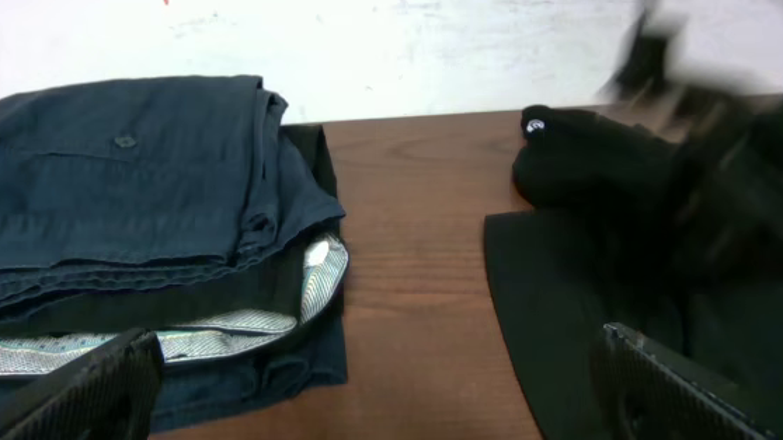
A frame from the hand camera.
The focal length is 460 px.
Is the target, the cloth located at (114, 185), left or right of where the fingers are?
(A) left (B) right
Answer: A
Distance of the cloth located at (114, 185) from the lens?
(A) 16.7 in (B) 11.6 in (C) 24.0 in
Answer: B
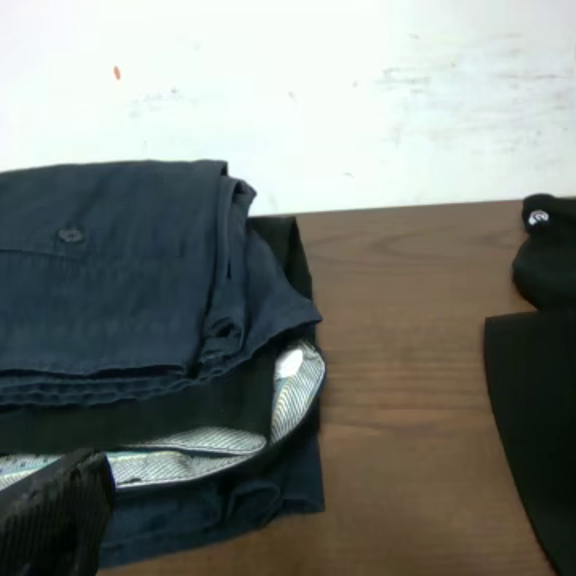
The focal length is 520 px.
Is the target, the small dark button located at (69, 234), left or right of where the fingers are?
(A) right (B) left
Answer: B
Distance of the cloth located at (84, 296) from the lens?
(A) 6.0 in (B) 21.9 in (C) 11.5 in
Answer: C
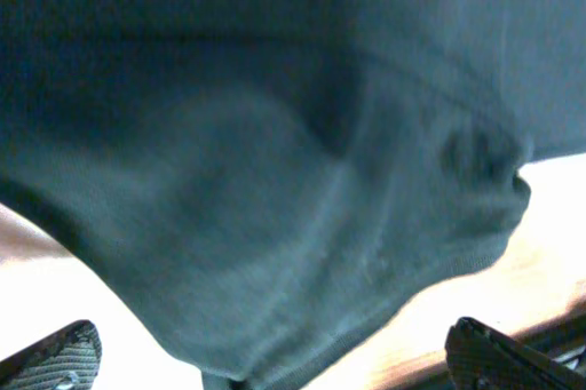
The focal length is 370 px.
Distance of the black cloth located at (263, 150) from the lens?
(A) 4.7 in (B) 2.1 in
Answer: A
